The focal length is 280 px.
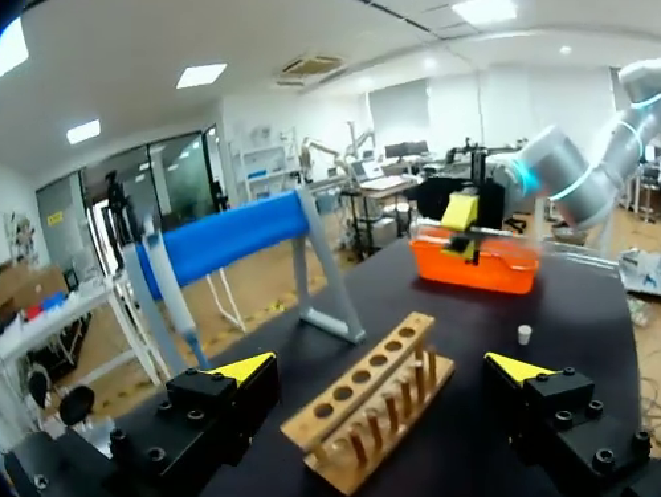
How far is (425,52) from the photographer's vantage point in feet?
10.685

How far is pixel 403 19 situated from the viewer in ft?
7.609

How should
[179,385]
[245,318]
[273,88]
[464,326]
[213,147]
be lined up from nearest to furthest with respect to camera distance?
[179,385], [464,326], [245,318], [273,88], [213,147]

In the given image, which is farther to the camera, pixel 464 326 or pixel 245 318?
pixel 245 318

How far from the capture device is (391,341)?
1.085ft

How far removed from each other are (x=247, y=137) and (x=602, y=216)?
16.711ft

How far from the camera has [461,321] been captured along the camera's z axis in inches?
17.84

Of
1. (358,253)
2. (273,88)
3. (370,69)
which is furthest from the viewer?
(273,88)

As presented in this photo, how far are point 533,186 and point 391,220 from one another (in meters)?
2.492

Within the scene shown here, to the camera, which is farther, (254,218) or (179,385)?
(254,218)

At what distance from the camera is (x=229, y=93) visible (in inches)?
163.21

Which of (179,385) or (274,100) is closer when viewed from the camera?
(179,385)

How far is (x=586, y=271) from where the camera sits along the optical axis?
1.534 feet

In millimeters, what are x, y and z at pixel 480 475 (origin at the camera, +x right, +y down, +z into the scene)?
(144, 241, 192)

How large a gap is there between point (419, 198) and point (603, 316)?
0.425 m

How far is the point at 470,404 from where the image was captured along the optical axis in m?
0.287

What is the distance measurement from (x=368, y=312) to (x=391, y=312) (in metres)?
0.047

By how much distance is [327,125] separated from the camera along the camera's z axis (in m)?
5.638

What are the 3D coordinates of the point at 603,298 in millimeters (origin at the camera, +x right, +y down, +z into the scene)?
(540, 101, 359)

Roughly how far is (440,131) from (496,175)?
5.557 metres

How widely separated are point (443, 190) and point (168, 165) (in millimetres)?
5956

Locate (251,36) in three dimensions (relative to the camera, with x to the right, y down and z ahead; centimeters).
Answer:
(-98.7, -229.1, 235.4)

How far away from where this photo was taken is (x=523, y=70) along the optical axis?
10.790 feet
